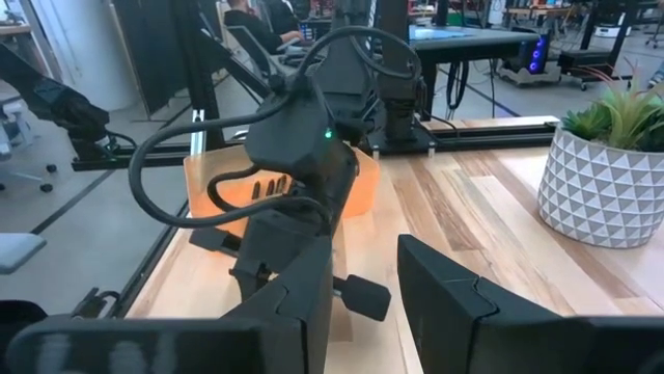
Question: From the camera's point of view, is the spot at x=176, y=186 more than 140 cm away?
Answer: Yes.

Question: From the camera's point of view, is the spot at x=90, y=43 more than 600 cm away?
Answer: No.

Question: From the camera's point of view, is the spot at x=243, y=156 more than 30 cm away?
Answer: Yes.

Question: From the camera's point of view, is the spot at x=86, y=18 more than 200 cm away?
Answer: Yes.

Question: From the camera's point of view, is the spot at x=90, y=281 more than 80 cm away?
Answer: Yes.

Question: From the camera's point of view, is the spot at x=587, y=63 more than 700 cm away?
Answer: No.

